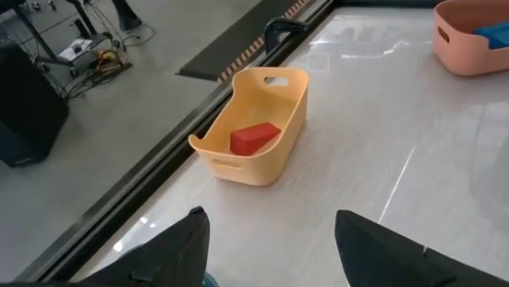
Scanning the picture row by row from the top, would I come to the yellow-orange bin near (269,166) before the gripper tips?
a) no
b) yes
b
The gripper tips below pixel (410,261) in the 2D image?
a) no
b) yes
a
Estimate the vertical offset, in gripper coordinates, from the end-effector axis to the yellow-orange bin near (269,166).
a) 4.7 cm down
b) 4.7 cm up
a
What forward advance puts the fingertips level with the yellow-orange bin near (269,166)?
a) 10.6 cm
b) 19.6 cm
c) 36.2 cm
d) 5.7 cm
b
